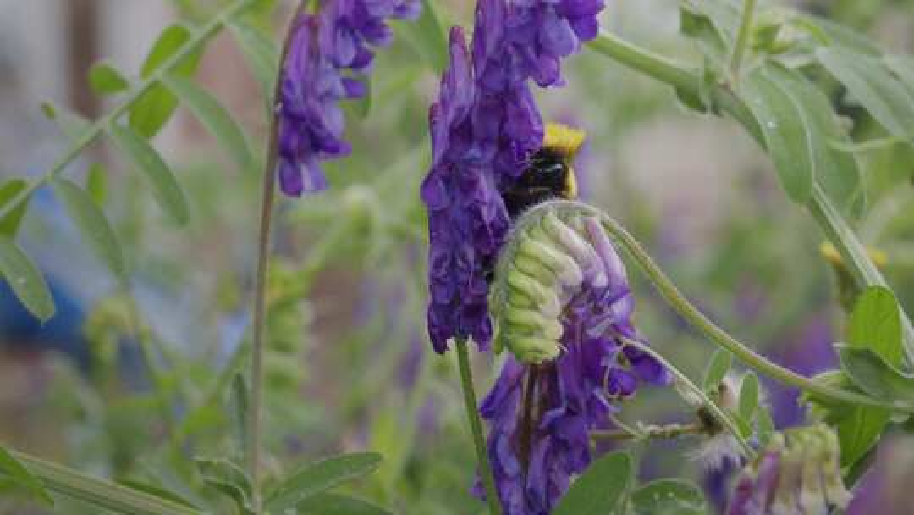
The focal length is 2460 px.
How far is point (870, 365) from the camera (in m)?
0.267
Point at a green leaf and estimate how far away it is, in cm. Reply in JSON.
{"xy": [823, 139], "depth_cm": 29.7}
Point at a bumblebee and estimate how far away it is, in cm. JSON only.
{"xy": [547, 171], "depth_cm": 27.9}
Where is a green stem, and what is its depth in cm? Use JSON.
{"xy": [699, 395], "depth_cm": 26.6}
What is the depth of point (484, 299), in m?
0.261
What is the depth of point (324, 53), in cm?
27.4
